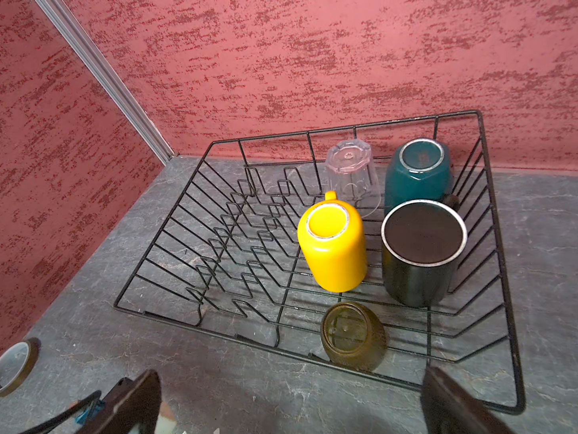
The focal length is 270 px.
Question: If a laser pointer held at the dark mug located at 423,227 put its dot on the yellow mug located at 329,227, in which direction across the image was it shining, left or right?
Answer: Left.

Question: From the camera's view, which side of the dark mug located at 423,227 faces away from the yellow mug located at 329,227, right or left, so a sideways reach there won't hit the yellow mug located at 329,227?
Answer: Right.

